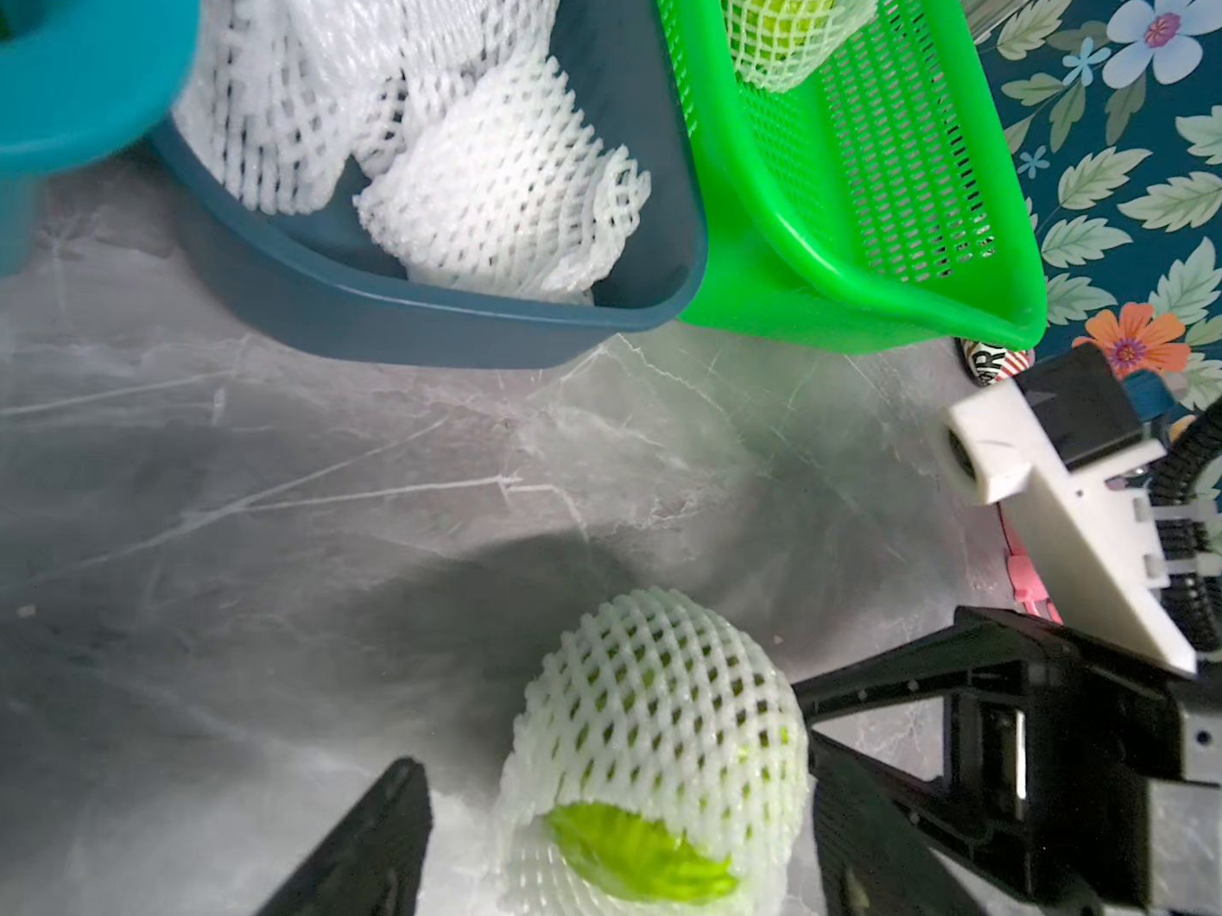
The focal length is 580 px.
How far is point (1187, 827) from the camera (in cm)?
12.6
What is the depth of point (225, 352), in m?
0.169
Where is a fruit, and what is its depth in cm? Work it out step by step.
Pixel: (639, 855)
Endpoints: (547, 827), (732, 893)
Span in the image = √((732 − 547)² + (893 − 827)²) = 196 px
Real span ≈ 4.8 cm
Distance = focal length × real span / span in the image = 580 × 4.8 / 196 = 14.2 cm
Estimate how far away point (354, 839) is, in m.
0.079
